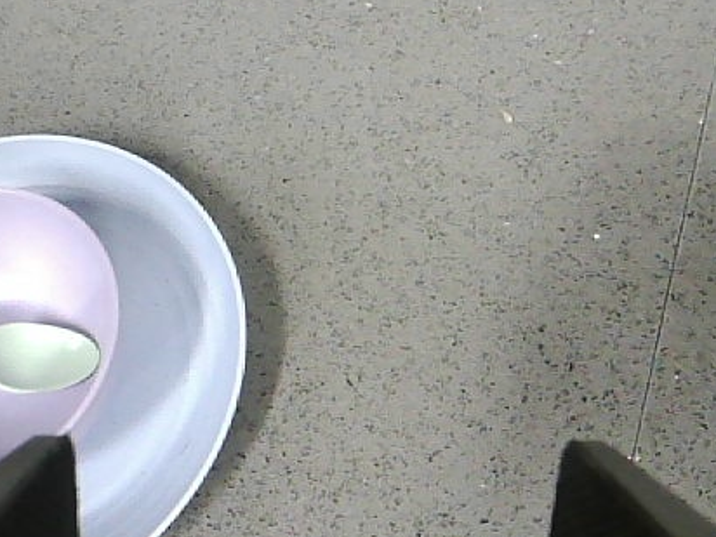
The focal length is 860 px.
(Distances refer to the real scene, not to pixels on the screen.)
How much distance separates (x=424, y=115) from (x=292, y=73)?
0.247 feet

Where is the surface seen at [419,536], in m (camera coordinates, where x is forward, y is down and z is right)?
(0.348, 0.109, 0.025)

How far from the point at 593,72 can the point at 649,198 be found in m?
0.078

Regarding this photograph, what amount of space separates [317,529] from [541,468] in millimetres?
96

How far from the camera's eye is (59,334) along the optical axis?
0.376 m

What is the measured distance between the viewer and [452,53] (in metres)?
0.458

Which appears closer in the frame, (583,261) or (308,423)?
(308,423)

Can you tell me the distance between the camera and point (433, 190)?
42.1 centimetres

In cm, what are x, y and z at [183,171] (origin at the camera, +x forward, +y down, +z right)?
(43.6, -4.9, -8.9)

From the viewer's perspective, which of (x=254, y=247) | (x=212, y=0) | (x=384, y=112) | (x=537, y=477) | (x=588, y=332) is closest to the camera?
(x=537, y=477)

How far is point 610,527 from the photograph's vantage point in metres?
0.101

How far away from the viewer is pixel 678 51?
1.473ft

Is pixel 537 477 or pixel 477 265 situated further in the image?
pixel 477 265

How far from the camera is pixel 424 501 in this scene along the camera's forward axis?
1.162 feet

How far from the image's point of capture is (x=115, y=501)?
35.4cm

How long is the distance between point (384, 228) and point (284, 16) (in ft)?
0.479

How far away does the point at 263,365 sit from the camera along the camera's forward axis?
386mm

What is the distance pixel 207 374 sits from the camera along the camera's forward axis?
0.372m

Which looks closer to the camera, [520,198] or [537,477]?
[537,477]

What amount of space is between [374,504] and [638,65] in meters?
0.259

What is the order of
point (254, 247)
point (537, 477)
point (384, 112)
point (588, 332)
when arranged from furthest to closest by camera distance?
point (384, 112) > point (254, 247) > point (588, 332) > point (537, 477)

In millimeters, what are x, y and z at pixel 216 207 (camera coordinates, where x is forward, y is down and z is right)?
(425, -30, -70)

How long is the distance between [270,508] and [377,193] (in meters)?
0.159
